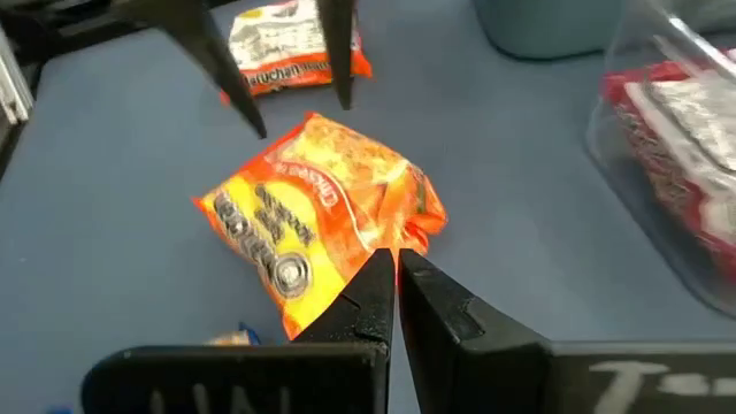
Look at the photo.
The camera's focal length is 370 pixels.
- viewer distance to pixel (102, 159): 32 cm
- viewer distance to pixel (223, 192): 24 cm
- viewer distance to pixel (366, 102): 31 cm
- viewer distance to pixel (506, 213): 23 cm
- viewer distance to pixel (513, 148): 26 cm
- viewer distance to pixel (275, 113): 32 cm
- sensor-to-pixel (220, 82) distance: 17 cm
